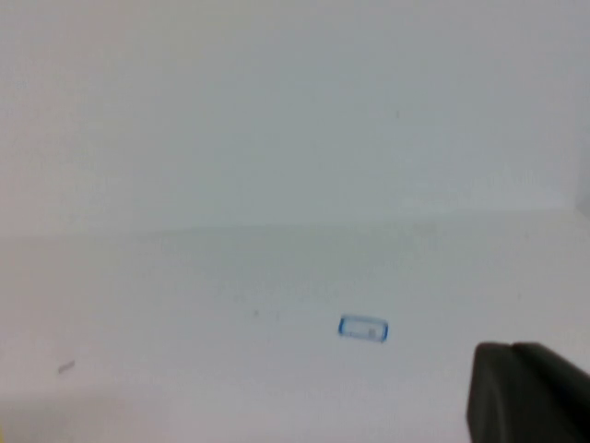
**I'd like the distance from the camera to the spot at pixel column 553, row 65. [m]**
0.539 meters

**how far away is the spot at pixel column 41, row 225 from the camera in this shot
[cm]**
57.3 centimeters

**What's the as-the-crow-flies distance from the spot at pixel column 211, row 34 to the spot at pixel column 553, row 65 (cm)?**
32.6 centimeters

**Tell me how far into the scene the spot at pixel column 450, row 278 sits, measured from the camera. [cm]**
49.7 centimeters

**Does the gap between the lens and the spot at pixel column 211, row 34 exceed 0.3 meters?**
yes

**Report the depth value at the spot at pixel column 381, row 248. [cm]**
54.3 centimeters

